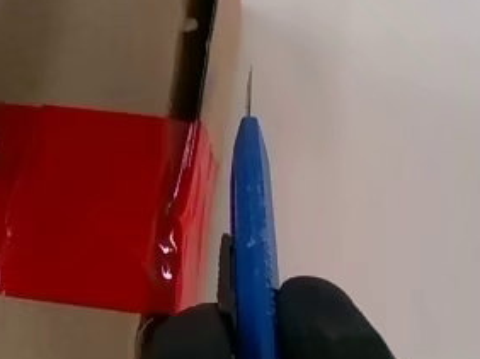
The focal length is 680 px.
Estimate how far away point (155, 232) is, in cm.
14.1
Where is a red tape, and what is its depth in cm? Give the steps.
Position in the image: (87, 205)
Edge pixels: (82, 307), (107, 111)
Span in pixels = √((107 − 82)² + (307 − 111)²) = 198 px
Actual span ≈ 4.2 cm
Distance = focal length × actual span ÷ span in pixels = 680 × 4.2 ÷ 198 = 14.4 cm
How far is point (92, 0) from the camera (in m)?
0.155
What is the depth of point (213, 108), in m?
0.162
